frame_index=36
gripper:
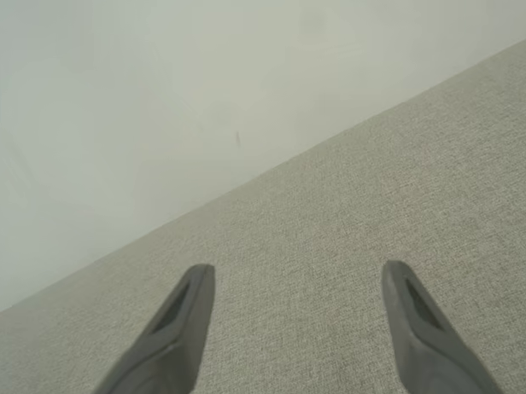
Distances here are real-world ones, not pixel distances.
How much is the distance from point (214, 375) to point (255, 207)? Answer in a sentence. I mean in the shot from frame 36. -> That's roughly 16.9 cm.
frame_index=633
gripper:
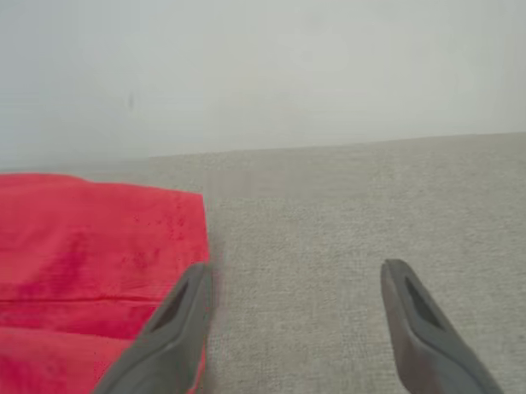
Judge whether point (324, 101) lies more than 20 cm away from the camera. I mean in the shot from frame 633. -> Yes.
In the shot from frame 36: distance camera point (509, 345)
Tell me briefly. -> Roughly 14.6 cm.
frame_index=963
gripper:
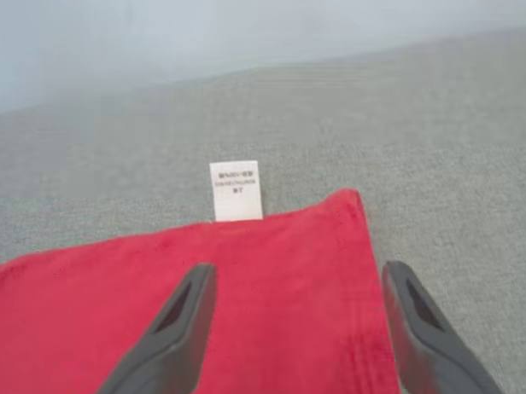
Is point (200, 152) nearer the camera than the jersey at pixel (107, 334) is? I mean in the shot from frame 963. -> No.
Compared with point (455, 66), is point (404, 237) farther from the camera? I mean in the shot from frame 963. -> No.
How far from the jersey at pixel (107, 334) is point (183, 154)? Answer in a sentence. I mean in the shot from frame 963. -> I get 12.7 cm.
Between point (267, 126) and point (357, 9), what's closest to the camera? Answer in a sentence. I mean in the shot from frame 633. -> Point (357, 9) sits closer.
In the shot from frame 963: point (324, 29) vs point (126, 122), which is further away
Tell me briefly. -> Point (324, 29), by depth.
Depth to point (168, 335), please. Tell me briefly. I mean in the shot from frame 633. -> Roughly 8.6 cm from the viewpoint.
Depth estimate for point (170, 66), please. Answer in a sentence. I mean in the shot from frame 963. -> I'd say 51.8 cm.
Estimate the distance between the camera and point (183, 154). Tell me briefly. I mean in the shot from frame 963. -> 28.7 cm from the camera.
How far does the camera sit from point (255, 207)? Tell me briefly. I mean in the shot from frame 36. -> Roughly 36.2 cm.
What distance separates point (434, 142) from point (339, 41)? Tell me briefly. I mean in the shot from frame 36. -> Roughly 27.9 cm in a straight line.
